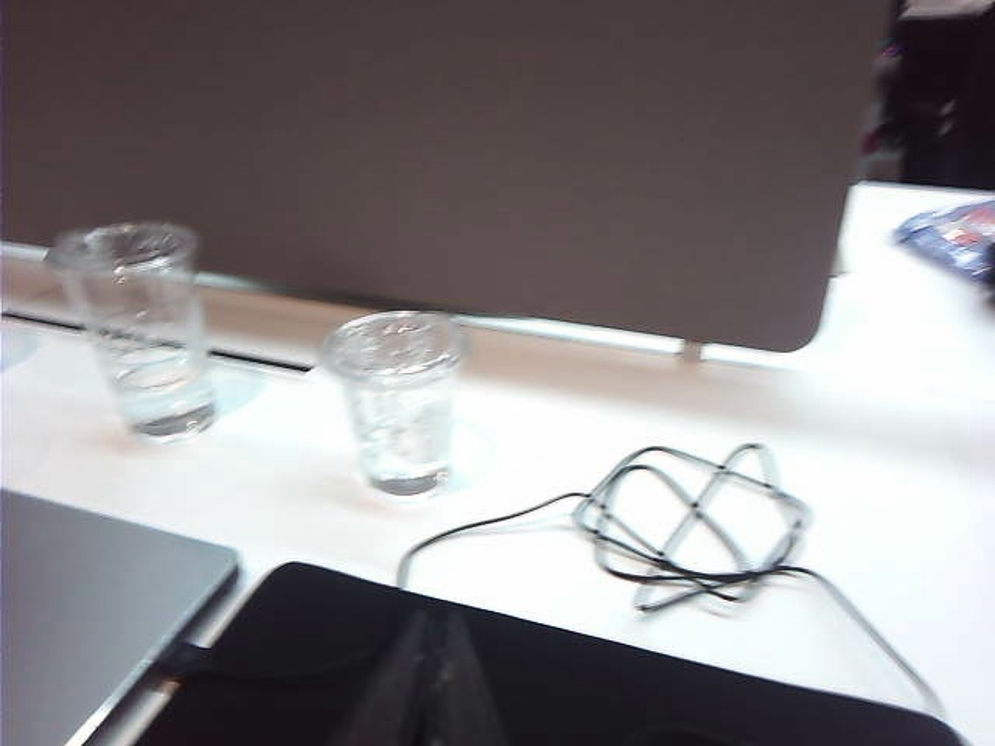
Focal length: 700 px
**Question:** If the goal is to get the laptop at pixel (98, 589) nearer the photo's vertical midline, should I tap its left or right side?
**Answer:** left

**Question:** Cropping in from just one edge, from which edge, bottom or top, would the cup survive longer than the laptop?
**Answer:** bottom

